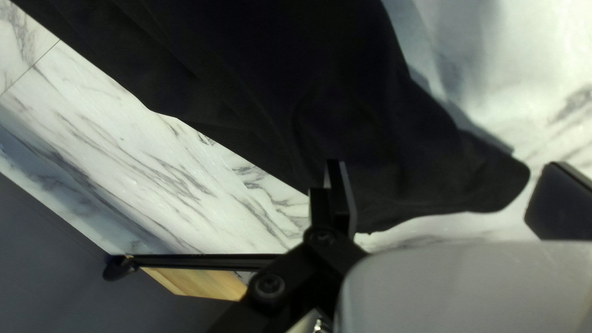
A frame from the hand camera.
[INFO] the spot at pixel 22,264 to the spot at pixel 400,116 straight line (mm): 671
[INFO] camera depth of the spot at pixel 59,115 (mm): 361
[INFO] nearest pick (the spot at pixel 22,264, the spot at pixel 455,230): spot at pixel 455,230
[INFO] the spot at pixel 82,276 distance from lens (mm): 636
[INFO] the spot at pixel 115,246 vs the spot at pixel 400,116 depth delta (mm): 419
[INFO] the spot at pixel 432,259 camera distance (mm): 74
